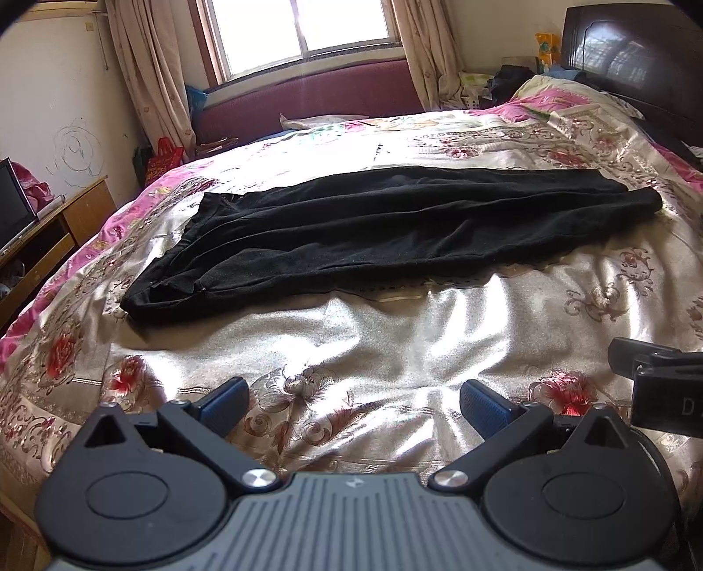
<question>How far from the camera would you say point (559,142) is, in inches?</question>
<answer>About 25.6 inches.</answer>
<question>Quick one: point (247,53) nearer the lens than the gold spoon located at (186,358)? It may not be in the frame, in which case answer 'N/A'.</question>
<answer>N/A</answer>
